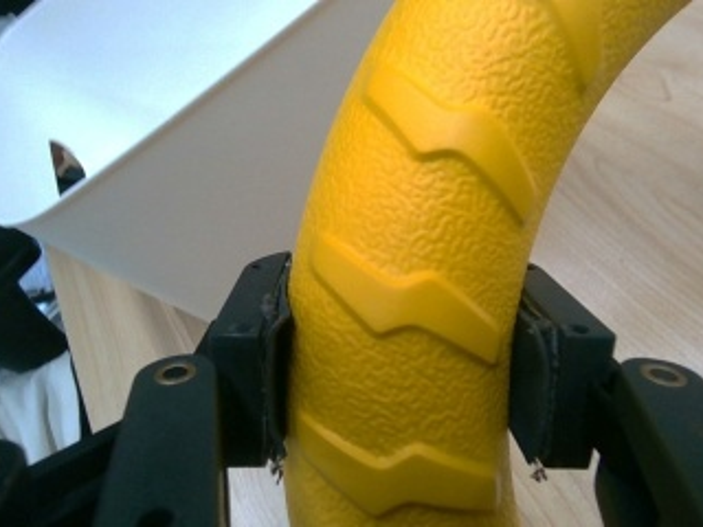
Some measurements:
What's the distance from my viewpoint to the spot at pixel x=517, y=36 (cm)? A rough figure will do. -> 6 cm
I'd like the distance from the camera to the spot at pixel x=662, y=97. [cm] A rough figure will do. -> 25 cm
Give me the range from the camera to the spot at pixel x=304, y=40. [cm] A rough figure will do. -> 17 cm
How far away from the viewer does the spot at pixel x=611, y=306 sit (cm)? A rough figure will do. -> 22 cm
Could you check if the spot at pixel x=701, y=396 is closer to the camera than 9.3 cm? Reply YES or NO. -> YES
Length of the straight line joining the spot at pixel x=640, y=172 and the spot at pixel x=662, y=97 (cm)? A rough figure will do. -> 5 cm
